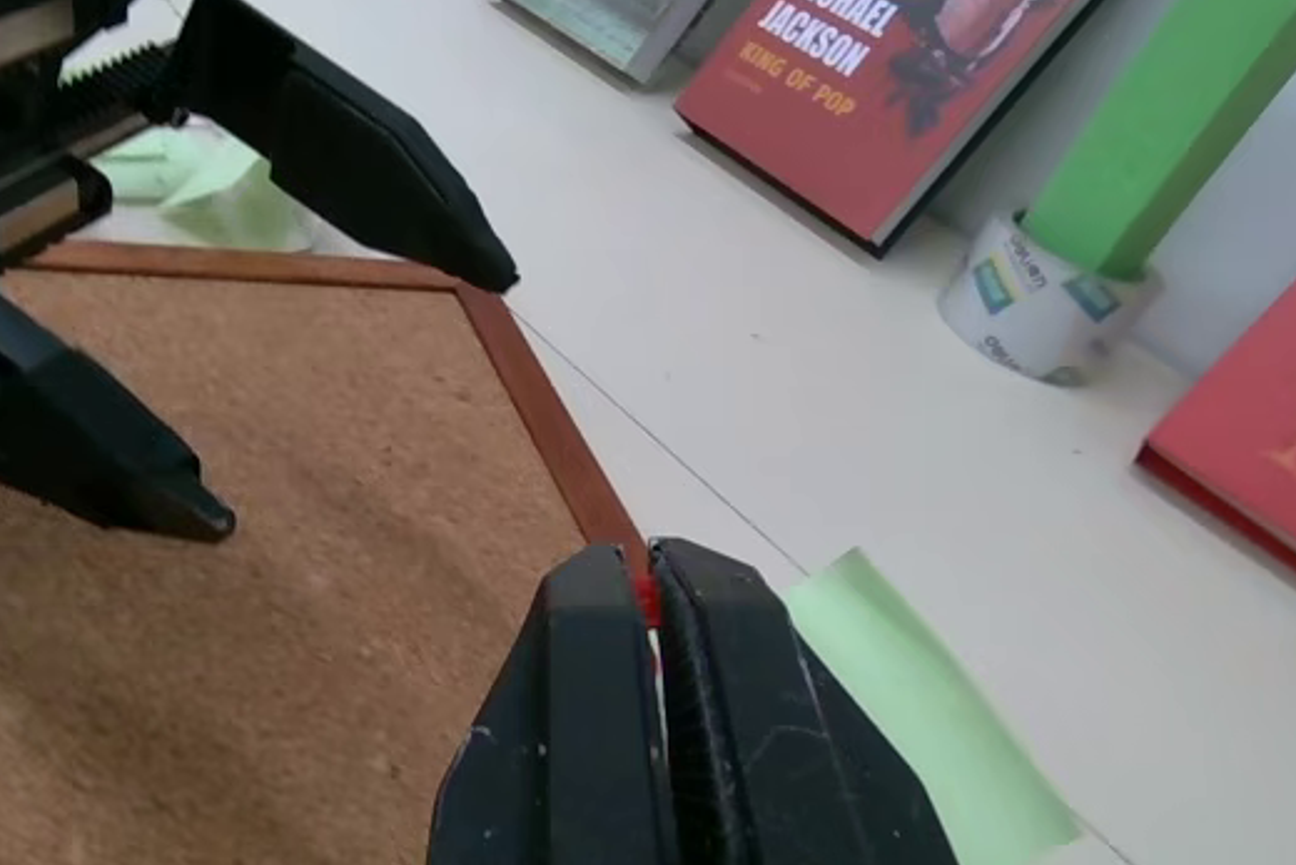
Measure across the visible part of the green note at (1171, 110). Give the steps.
Real size ≈ 5.8 cm
Opposite edges: (1121, 74), (1226, 150)
Size in the image = √((1226 - 1121)² + (150 - 74)²) = 130 px
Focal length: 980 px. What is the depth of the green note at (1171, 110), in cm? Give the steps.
Depth = focal length × real size / size in the image = 980 × 5.8 / 130 = 43.7 cm
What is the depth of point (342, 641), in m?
0.233
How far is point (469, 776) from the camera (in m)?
0.067
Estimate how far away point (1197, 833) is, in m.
0.287
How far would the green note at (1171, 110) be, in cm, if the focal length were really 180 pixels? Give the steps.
Depth = focal length × real size / size in the image = 180 × 5.8 / 130 = 8.0 cm
